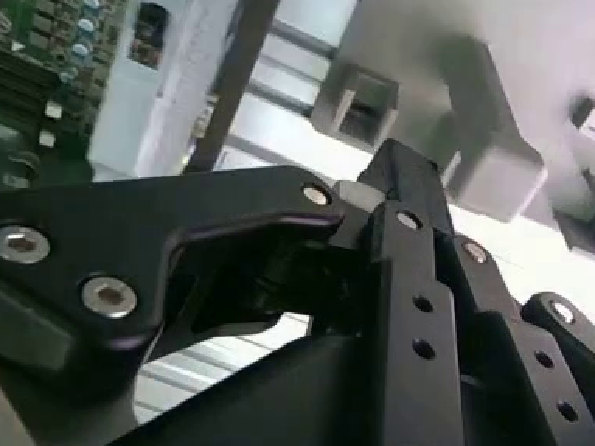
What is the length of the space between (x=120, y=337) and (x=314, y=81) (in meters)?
0.309

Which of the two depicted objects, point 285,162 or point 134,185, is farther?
point 285,162

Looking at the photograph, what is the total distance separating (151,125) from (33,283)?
0.137 meters

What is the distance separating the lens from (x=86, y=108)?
373 millimetres

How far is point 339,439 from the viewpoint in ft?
0.248

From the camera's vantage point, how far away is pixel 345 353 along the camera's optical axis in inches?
3.56

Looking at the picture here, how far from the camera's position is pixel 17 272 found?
74 mm

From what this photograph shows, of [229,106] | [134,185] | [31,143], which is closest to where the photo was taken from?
[134,185]

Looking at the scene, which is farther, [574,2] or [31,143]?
[31,143]

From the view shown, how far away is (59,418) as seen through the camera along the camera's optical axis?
7.4 centimetres

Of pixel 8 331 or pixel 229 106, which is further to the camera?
pixel 229 106

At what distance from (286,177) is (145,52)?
9.4 centimetres

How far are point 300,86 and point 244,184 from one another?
267 mm

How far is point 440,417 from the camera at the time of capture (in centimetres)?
7.4

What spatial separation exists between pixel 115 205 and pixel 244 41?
26.4 centimetres

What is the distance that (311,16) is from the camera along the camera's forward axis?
34.2 cm

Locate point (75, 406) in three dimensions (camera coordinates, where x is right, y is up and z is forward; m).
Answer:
(-0.026, -0.022, 0.076)

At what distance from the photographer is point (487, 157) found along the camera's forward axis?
22.0 centimetres

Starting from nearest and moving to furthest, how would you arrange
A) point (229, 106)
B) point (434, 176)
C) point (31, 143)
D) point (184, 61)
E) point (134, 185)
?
point (134, 185), point (434, 176), point (184, 61), point (229, 106), point (31, 143)

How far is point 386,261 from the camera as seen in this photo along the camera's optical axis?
0.103m

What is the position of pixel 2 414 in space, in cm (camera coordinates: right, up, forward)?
(-3.4, -2.2, 7.4)

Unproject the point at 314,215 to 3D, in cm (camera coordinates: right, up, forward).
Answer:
(0.3, 0.1, 11.2)

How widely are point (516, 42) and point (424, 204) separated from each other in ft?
0.754
